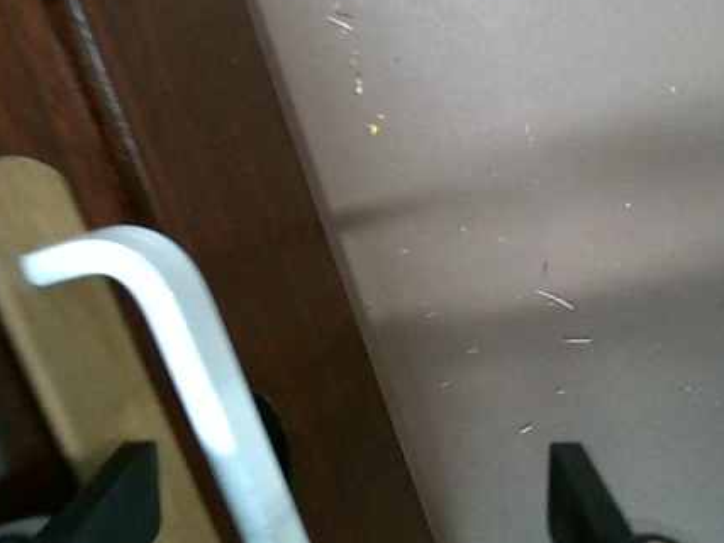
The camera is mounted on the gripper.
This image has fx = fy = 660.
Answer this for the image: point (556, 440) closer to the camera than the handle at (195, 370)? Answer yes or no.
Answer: No
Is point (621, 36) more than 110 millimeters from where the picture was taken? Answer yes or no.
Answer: Yes
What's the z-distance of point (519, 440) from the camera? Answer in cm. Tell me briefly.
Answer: The camera sees point (519, 440) at a depth of 30.4 centimeters.
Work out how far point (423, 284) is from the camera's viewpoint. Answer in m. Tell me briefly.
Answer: Point (423, 284) is at a depth of 0.291 meters.
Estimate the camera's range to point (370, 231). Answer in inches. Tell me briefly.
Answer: Point (370, 231) lies at roughly 11.4 inches from the camera.
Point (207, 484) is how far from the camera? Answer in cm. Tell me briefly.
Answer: Looking through the camera, point (207, 484) is about 17.2 centimeters away.
